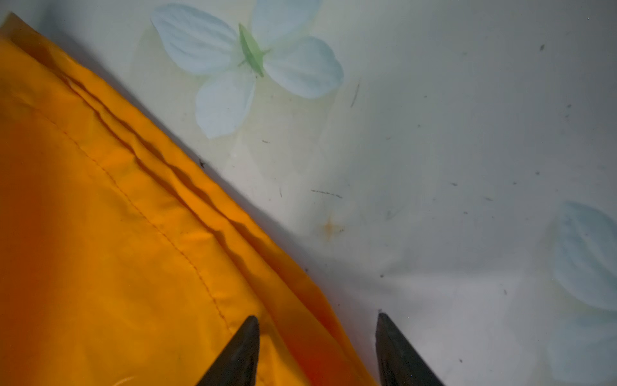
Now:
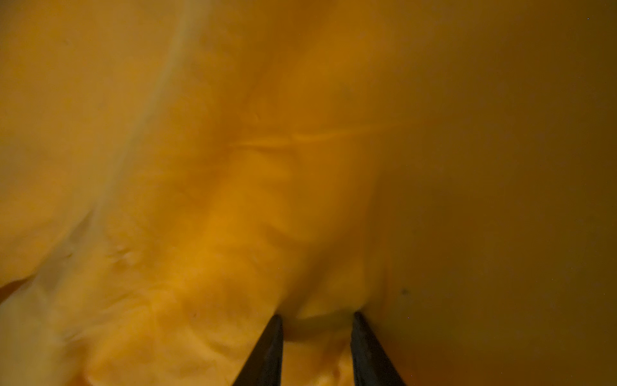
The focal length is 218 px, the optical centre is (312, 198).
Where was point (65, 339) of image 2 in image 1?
out of view
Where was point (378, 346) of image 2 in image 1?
on the gripper
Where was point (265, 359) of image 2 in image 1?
on the gripper
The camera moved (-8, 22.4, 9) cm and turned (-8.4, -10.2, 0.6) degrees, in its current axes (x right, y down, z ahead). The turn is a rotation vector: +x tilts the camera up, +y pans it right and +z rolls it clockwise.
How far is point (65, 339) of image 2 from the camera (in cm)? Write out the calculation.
Same point in image 1: out of view, so can't triangulate
Depth by eye ≈ 11.7 cm
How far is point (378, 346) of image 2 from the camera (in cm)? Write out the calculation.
Same point in image 1: it moves with the camera, so can't triangulate
Depth by eye ≈ 7.3 cm
